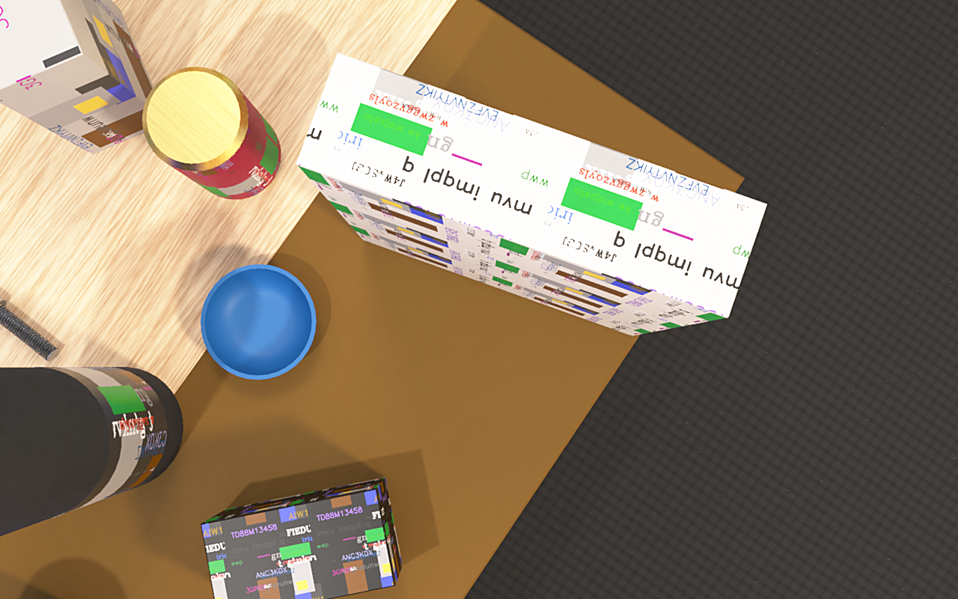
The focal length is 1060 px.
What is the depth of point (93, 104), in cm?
68.7
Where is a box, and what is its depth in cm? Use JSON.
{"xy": [525, 204], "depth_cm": 48.2}
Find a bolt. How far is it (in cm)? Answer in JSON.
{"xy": [26, 333], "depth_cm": 75.6}
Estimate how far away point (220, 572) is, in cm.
69.1
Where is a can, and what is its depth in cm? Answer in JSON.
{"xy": [211, 133], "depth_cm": 65.6}
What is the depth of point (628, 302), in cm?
56.2
